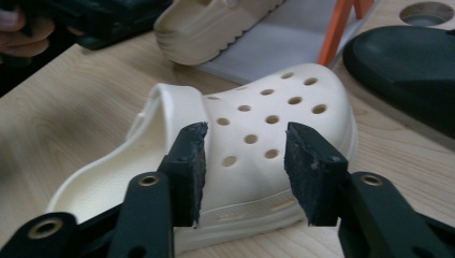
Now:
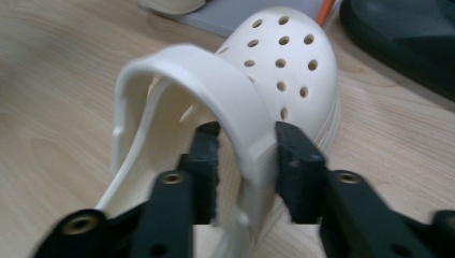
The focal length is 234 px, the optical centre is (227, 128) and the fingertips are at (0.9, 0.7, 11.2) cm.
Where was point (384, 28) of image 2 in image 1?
[386, 71]
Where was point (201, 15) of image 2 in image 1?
[214, 64]
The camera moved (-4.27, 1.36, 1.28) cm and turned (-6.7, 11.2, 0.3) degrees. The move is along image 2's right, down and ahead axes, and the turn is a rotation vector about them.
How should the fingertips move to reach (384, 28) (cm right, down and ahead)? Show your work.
In image 1: (386, 71)
Lens distortion: small
Without the rotation = (386, 71) rotated by (6.7, -11.2, -0.3) degrees = (330, 48)
Shift in x = 330 - 384 = -54 px
Pixels from centre = 330 - 227 = 103 px
Depth = (focal length · move right - pixels from centre · move ahead) / shift = (234 · (-4.27) - 103 · 1.28) / (-54) = (-999.18 - 131.84) / (-54) = -1131.02 / (-54) = 20.9 cm
Right of the camera ≈ 14.2 cm
Down from the camera ≈ -9.0 cm
Offset = (right, down, depth) - fingertips = (14.2, -9.0, 20.9) - (0.9, 0.7, 11.2) = (13.3, -9.7, 9.7) cm
Between the fingers? no
